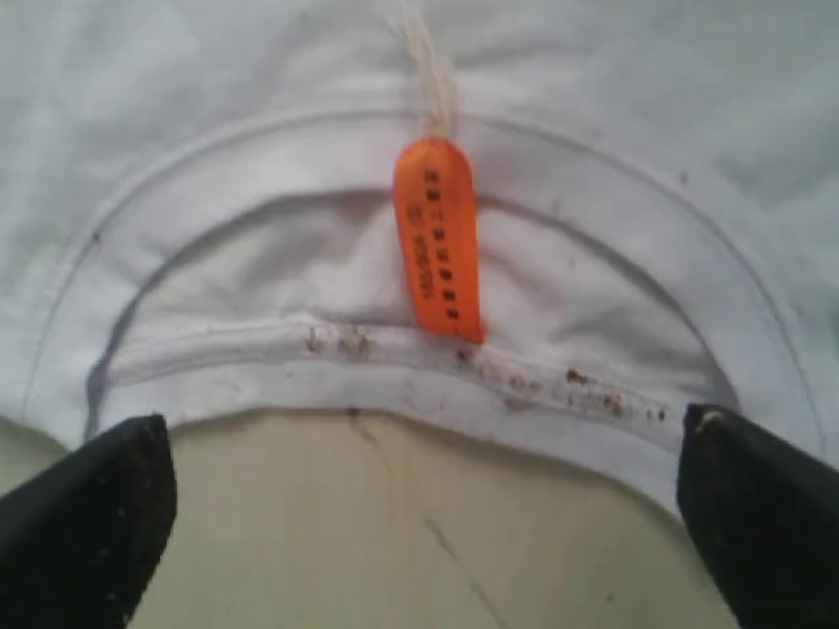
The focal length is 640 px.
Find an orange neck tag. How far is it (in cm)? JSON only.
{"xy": [433, 177], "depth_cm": 13.4}
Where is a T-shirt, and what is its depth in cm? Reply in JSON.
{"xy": [202, 267], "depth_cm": 16.5}
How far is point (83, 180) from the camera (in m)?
0.163
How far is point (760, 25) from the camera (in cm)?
13.5
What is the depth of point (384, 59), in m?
0.146
